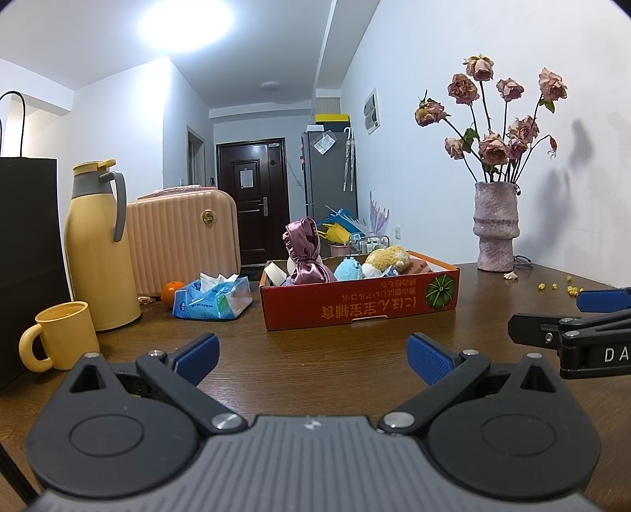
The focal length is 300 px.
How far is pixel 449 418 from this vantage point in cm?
5.6

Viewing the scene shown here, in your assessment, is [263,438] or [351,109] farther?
[351,109]

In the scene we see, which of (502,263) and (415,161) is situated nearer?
(502,263)

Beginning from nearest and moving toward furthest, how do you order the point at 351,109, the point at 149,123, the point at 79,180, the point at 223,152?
the point at 79,180 → the point at 149,123 → the point at 351,109 → the point at 223,152

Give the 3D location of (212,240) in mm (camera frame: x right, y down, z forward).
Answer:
(-219, -50, 613)

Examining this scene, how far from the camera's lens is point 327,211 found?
322.3cm

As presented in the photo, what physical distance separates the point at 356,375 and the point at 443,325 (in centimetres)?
18.5

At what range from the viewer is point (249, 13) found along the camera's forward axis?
1866mm

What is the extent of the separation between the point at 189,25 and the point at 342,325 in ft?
9.551

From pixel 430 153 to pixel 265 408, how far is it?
1.548 meters

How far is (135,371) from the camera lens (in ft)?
0.262

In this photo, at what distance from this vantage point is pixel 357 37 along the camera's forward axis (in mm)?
2186

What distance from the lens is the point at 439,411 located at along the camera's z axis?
0.205ft

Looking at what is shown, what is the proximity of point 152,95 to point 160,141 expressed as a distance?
1.854 feet

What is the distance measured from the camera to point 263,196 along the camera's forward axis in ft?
15.906

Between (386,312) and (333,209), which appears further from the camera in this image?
(333,209)

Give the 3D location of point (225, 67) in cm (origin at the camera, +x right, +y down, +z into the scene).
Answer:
(-106.2, -236.1, 286.5)

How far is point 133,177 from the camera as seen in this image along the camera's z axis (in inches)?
97.74

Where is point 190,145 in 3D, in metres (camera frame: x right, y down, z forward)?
(-1.705, -1.618, 3.589)

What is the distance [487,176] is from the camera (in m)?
0.679

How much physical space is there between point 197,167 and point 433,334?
167.50 inches

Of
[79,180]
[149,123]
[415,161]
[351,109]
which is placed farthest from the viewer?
[351,109]

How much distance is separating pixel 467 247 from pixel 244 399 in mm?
1226
